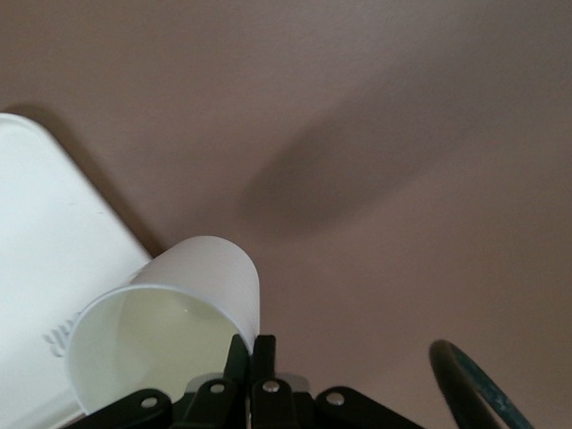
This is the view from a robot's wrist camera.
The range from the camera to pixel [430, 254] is 0.301 metres.
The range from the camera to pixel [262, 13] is 0.248 metres.
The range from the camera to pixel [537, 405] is 0.347 metres.
